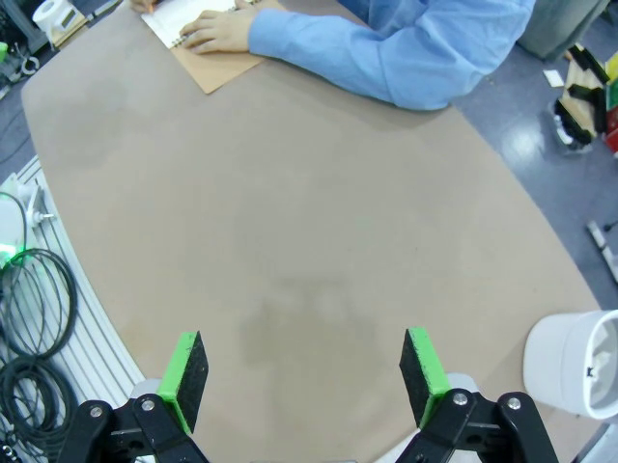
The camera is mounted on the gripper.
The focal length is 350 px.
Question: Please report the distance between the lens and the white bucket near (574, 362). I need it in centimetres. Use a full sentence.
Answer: The white bucket near (574, 362) is at a depth of 30.3 cm.

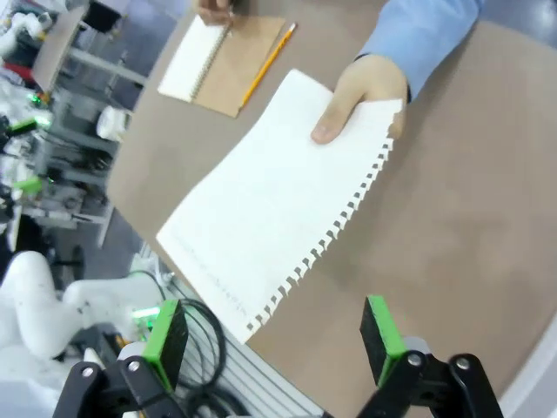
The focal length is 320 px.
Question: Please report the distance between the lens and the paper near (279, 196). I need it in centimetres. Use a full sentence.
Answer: The paper near (279, 196) is at a depth of 25.3 cm.

